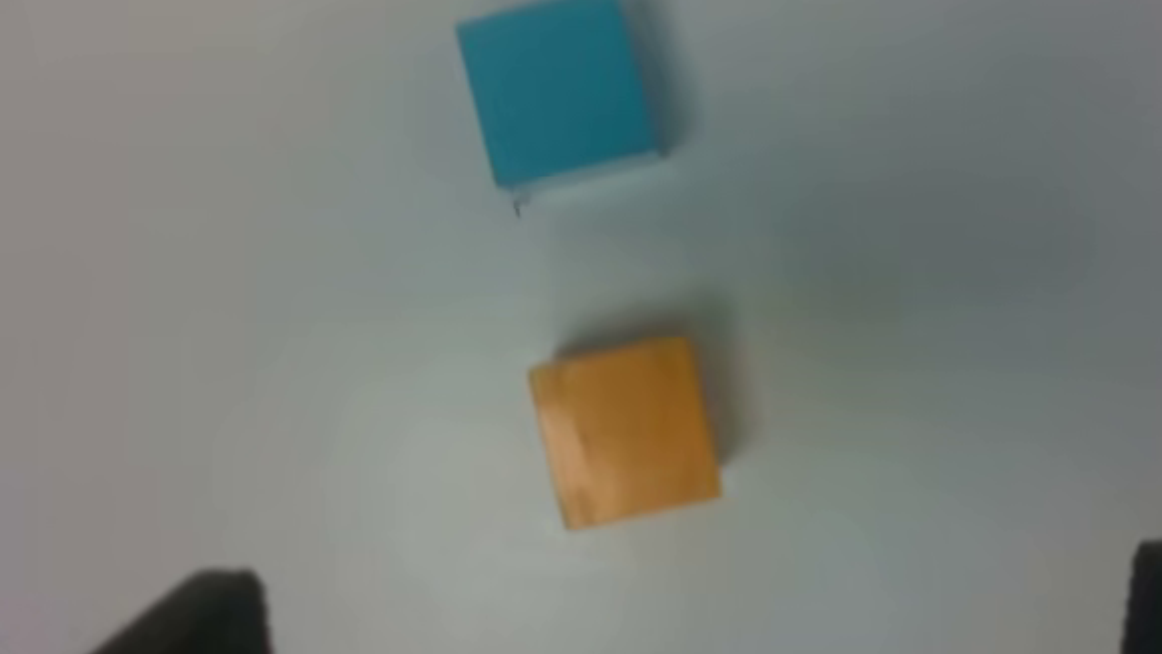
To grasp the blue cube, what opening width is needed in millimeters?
41 millimetres
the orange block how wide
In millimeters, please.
41 millimetres
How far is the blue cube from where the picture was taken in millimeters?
303 millimetres
